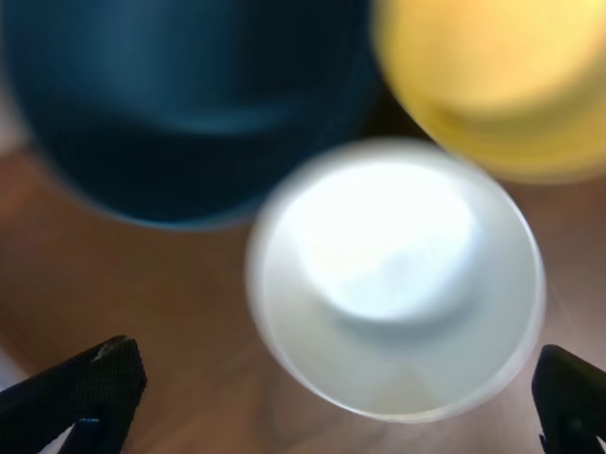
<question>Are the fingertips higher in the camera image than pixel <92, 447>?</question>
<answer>Yes.</answer>
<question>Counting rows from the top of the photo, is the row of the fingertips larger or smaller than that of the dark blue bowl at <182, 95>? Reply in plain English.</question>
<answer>The row number is larger for the fingertips.</answer>
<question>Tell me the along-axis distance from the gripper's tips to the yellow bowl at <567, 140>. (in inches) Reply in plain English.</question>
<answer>The approach depth from the fingertips to the yellow bowl at <567, 140> is about 4.7 in.</answer>
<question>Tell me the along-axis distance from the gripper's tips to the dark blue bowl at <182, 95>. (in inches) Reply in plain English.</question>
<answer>The approach depth from the fingertips to the dark blue bowl at <182, 95> is about 6.6 in.</answer>
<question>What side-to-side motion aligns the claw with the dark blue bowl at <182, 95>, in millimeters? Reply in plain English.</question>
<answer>To line the gripper up with the dark blue bowl at <182, 95>, it needs to move 85 mm to the left.</answer>
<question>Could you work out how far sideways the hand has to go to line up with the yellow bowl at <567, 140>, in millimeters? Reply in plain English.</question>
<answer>The arm's lateral step to align the jaws with the yellow bowl at <567, 140> is 110 mm to the right.</answer>
